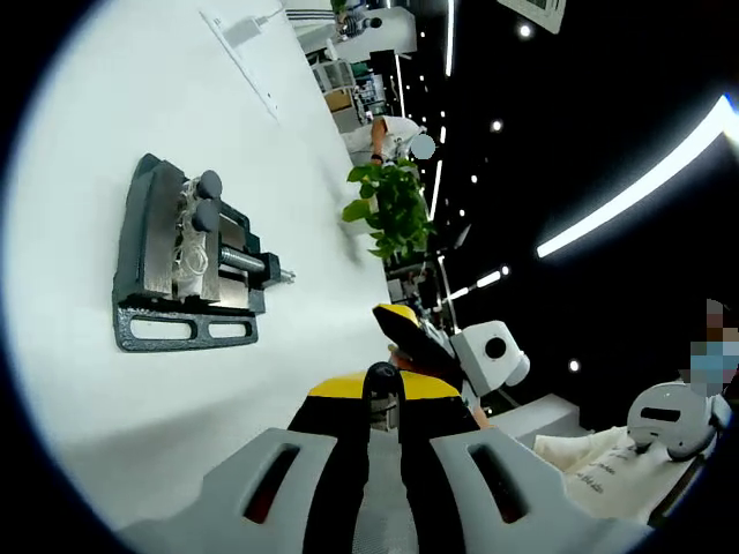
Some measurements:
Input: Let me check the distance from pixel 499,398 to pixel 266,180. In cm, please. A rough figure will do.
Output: 556 centimeters.
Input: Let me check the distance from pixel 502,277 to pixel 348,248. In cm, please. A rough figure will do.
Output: 431 centimeters.
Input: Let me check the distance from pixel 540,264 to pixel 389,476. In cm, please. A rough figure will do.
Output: 390 centimeters.
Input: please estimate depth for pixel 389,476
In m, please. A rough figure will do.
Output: 0.28 meters.
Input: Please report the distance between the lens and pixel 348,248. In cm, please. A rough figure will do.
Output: 80 centimeters.
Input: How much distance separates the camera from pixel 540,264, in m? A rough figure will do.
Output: 3.24 meters.
